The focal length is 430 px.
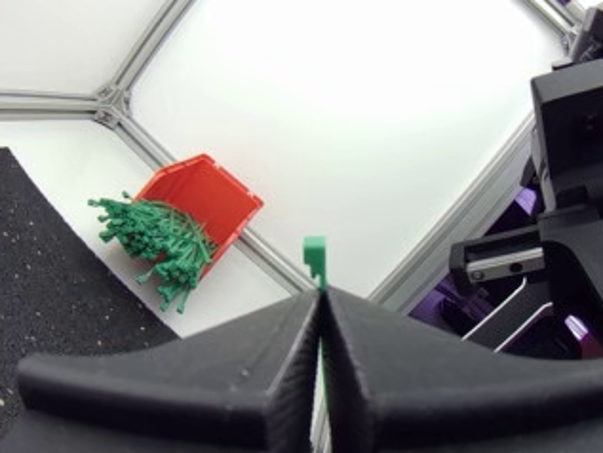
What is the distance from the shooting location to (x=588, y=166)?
0.172 m

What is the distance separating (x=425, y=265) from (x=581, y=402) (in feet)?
2.599

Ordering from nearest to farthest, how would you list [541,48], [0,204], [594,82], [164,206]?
[594,82] < [0,204] < [164,206] < [541,48]

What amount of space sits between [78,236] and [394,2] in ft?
2.238

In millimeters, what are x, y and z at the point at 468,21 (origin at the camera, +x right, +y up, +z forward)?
(321, 387, 715)

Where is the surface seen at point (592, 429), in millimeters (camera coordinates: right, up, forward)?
(32, -24, 36)

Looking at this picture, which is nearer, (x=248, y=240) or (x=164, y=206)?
(x=164, y=206)

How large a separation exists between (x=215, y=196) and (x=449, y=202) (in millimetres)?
442

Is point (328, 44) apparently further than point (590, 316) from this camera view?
Yes

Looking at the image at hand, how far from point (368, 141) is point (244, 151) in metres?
0.247

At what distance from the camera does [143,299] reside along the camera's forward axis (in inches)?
20.72

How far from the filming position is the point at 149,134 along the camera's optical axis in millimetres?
880

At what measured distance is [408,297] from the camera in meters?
0.819

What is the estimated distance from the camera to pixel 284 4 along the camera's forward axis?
30.33 inches

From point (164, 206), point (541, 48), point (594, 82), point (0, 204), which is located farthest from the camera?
point (541, 48)

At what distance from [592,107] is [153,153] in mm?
837

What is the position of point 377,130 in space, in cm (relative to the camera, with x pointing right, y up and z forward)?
(14.4, 18.2, 79.6)

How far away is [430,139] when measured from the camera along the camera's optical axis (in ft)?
2.566

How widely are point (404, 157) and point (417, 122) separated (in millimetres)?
71

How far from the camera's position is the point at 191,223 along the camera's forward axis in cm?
62.5

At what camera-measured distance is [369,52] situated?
0.765 m

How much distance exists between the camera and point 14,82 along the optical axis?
588 mm

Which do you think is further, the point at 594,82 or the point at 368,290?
the point at 368,290
